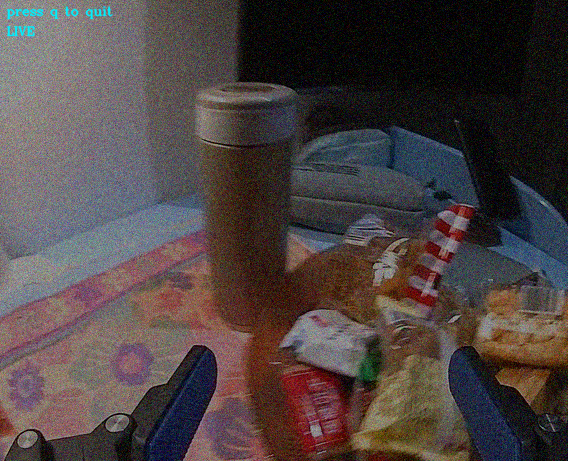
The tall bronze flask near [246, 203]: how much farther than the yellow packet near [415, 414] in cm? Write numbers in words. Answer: eleven centimetres
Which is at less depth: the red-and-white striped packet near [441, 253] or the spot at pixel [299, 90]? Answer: the red-and-white striped packet near [441, 253]
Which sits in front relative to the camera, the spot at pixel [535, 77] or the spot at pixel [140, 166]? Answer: the spot at pixel [140, 166]
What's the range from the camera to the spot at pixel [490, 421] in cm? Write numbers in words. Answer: seven centimetres
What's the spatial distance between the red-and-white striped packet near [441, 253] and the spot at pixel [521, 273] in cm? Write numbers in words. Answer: thirteen centimetres
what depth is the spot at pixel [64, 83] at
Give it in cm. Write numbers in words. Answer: thirty-four centimetres
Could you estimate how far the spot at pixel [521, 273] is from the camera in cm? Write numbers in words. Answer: twenty-six centimetres
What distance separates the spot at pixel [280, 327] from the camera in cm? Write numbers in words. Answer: twenty-three centimetres
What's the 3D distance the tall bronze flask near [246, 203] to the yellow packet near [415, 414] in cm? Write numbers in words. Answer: seventeen centimetres
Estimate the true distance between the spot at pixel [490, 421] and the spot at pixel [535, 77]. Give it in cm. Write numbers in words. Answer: one hundred fifty-six centimetres
